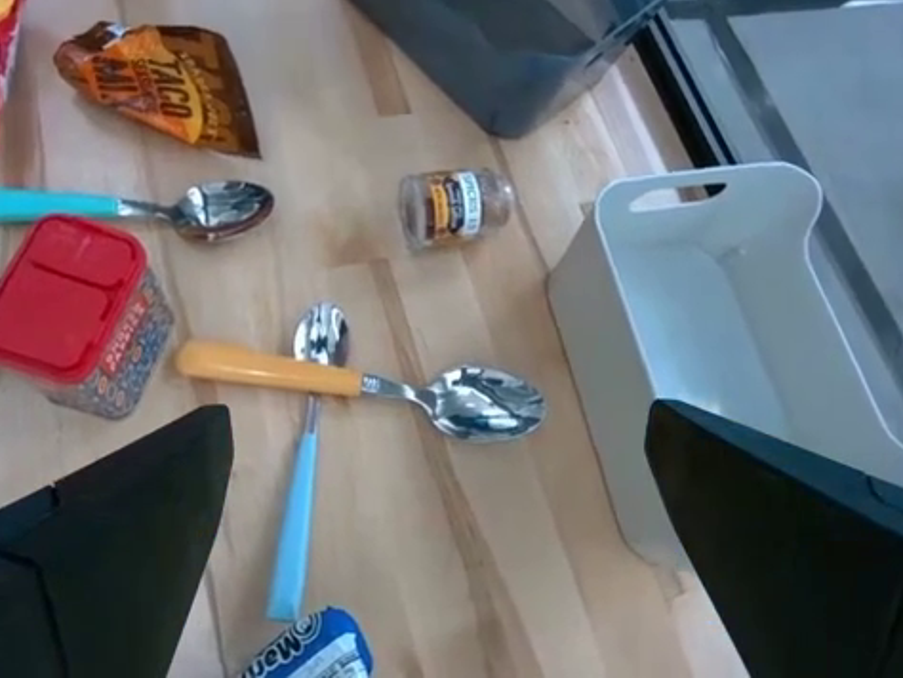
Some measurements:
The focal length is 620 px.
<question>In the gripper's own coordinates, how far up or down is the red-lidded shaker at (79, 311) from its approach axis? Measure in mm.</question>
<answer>Go 22 mm down.</answer>
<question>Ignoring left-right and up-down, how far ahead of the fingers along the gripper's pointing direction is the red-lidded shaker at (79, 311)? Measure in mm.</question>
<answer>The red-lidded shaker at (79, 311): 133 mm.</answer>
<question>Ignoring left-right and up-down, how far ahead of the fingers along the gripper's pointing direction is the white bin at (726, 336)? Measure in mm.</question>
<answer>The white bin at (726, 336): 259 mm.</answer>
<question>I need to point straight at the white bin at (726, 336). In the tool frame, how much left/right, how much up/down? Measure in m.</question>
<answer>Go 0.190 m to the right and 0.080 m down.</answer>
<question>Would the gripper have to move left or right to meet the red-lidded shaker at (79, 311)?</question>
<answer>Should be left.</answer>
